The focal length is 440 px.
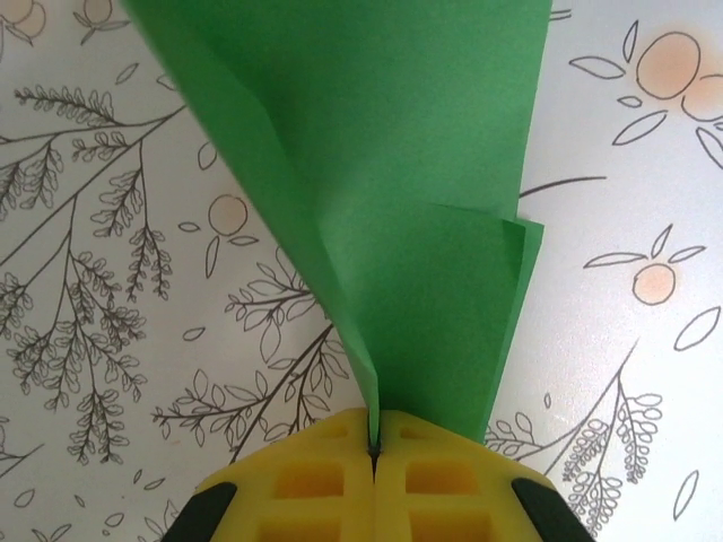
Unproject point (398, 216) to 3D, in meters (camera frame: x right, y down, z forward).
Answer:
(0.007, -0.011, 0.091)

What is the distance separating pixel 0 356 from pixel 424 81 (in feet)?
0.384

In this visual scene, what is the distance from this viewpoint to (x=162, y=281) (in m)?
0.099

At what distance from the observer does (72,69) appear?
0.325ft

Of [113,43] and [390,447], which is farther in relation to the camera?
[113,43]

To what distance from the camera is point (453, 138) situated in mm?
88

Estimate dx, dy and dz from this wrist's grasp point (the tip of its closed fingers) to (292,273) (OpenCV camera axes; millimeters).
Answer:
(-18, -34, 2)

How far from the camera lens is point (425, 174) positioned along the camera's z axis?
90 millimetres

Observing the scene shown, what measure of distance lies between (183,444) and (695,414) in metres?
0.110

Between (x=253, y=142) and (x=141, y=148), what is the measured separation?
0.028m

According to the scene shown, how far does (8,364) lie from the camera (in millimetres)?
105

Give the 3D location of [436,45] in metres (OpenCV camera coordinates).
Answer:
(0.014, -0.045, 0.086)

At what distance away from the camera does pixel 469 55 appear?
0.284 ft

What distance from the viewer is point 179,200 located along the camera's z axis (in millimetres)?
98

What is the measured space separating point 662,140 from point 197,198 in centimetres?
9.7

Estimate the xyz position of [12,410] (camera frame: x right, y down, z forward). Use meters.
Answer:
(-0.086, 0.034, 0.106)

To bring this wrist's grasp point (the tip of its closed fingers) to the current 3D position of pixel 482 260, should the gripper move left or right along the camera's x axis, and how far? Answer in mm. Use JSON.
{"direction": "right", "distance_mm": 22}

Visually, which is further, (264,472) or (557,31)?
(557,31)

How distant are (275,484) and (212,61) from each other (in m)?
0.081

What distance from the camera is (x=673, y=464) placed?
89 millimetres

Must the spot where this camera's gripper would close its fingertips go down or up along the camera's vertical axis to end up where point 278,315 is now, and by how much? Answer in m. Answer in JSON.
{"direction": "up", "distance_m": 0.025}

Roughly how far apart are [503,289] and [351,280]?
31 mm

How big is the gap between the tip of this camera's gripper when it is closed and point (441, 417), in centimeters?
1.5

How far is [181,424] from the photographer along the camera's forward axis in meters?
0.101
